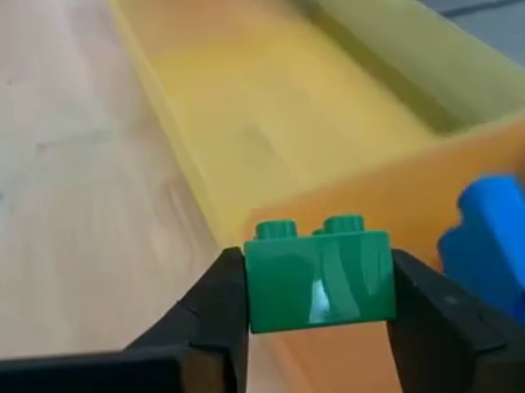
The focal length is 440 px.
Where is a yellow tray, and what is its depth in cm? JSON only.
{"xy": [301, 83], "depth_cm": 34.0}
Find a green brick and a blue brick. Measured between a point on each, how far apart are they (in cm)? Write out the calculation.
Green brick: pixel (320, 278), depth ≈ 9.7 cm
Blue brick: pixel (518, 249), depth ≈ 16.4 cm
Offset across the image ≈ 8.2 cm
Depth offset = 16.4 - 9.7 = 6.7 cm
Straight-line distance = sqrt(offset across the image^2 + depth offset^2) = sqrt(8.2^2 + 6.7^2) = 10.6 cm
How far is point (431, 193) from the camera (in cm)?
21.7
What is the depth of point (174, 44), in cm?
36.5
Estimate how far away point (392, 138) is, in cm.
29.7
